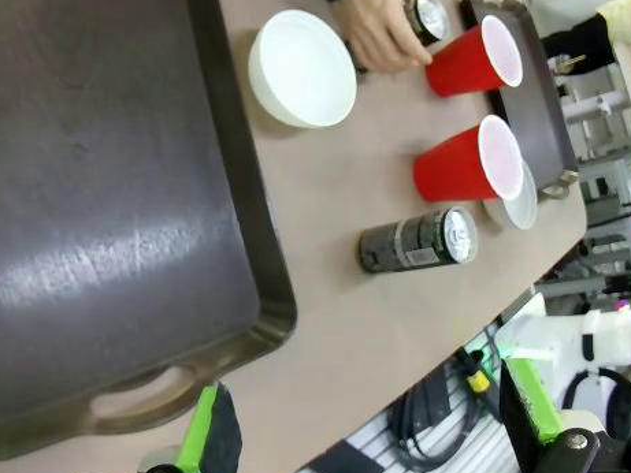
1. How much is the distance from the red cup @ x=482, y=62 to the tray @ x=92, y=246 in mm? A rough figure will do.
492 mm.
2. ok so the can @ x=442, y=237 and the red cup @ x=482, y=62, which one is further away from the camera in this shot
The red cup.
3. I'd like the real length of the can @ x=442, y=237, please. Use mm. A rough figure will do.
119 mm.
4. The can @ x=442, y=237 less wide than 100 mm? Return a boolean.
True
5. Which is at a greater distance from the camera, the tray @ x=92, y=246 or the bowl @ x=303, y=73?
The bowl.
